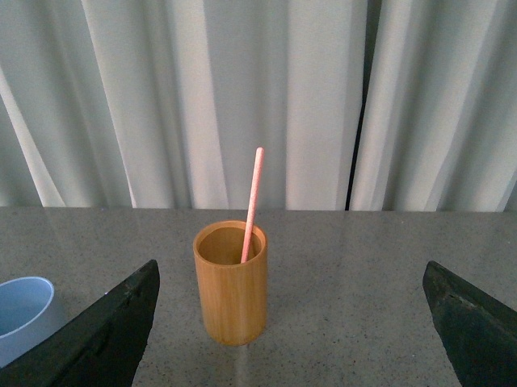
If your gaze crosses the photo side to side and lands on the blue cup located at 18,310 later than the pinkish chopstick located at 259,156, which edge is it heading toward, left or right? left
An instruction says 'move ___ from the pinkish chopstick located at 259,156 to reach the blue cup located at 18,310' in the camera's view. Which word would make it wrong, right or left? right
